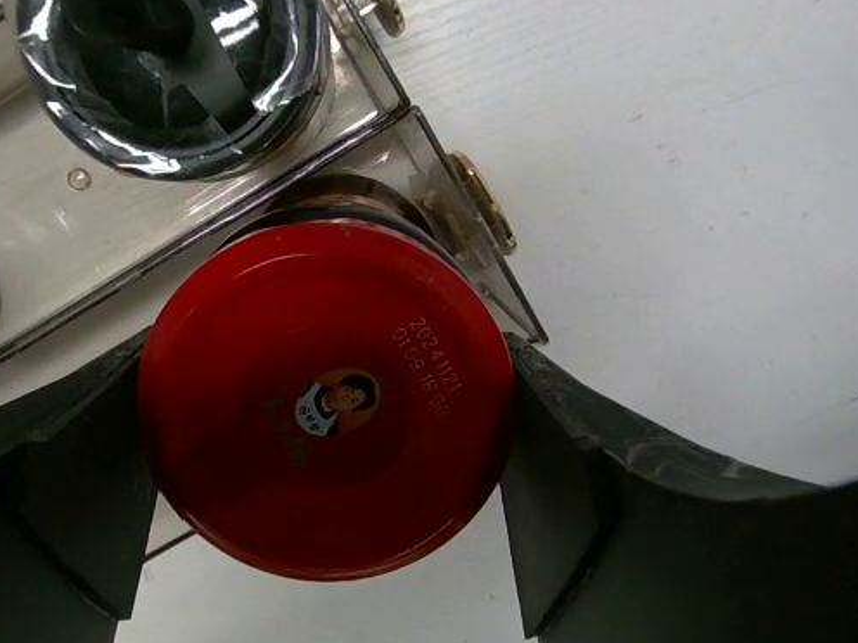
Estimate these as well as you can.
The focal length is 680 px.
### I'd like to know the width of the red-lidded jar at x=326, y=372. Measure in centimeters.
6.4 centimeters.

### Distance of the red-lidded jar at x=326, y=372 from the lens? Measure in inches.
4.5 inches.

